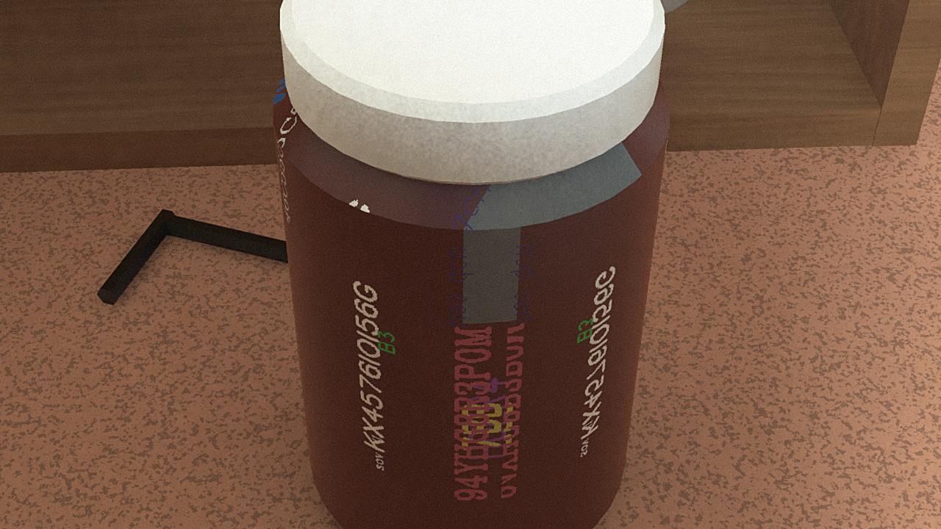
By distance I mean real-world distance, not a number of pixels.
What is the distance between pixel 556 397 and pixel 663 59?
17.8cm

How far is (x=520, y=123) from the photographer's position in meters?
0.20

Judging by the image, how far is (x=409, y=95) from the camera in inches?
7.75

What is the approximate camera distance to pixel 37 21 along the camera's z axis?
0.40 meters

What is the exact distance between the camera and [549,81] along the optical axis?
7.86 inches

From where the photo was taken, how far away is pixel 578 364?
23.3 cm

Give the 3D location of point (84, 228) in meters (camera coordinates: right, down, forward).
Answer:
(-0.099, -0.009, 0.350)

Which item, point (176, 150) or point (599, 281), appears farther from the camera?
point (176, 150)

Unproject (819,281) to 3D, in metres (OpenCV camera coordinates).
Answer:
(0.087, 0.004, 0.337)

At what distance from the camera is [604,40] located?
20.8 centimetres

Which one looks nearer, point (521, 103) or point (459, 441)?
point (521, 103)

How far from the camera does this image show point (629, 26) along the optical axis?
0.21 m

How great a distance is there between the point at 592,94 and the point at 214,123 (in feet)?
0.61

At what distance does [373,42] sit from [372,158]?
18mm

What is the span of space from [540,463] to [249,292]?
11.3cm

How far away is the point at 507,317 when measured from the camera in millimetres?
218

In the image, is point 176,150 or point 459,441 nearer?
point 459,441

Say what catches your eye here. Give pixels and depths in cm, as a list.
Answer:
- jar [470,250]: 20.8 cm
